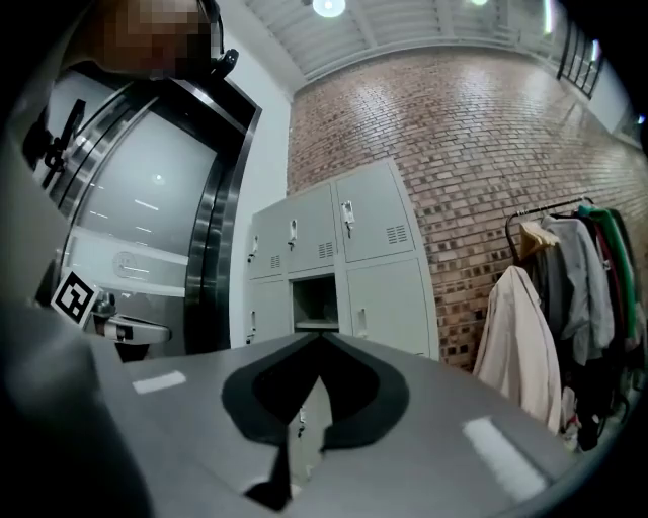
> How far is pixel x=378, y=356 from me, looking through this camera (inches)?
2.6 in
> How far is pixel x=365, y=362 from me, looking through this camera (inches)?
2.5 in
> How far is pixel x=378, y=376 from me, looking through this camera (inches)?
2.0 in
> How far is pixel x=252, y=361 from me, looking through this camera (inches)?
2.3 in
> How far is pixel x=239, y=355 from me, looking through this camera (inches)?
2.5 in
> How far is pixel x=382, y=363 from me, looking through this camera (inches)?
2.4 in
